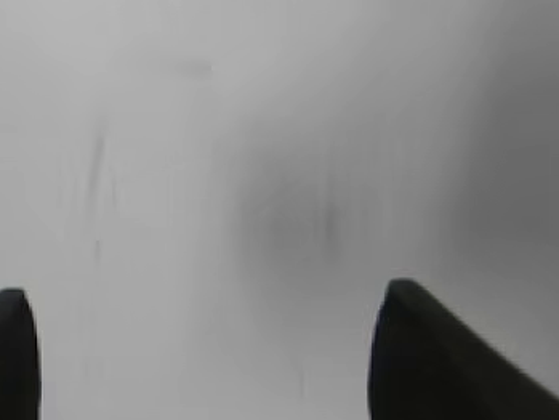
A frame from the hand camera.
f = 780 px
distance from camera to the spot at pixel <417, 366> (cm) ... 10.2
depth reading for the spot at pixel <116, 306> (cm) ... 23.4
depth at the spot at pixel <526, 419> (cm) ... 8.6
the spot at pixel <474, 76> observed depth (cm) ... 21.1
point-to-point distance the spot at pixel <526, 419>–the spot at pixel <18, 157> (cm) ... 17.1
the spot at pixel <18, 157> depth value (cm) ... 21.9
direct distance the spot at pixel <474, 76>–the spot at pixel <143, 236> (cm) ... 10.1
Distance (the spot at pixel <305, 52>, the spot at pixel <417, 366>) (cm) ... 12.4
